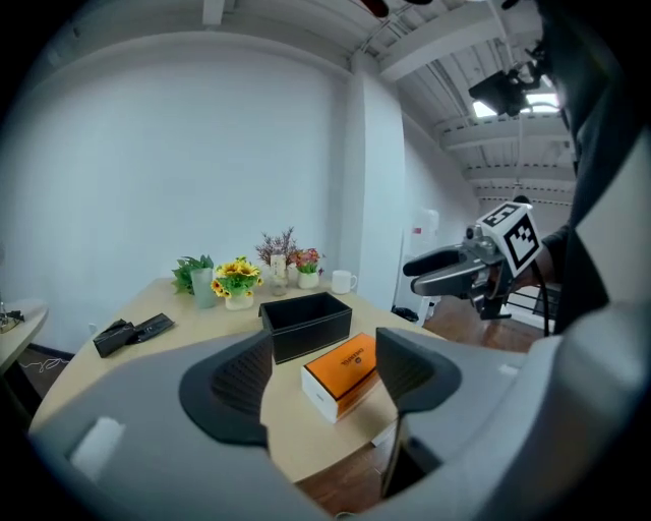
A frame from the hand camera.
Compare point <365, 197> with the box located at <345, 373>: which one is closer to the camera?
box located at <345, 373>
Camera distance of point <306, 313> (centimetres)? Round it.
45
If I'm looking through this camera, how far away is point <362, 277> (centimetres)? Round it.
115
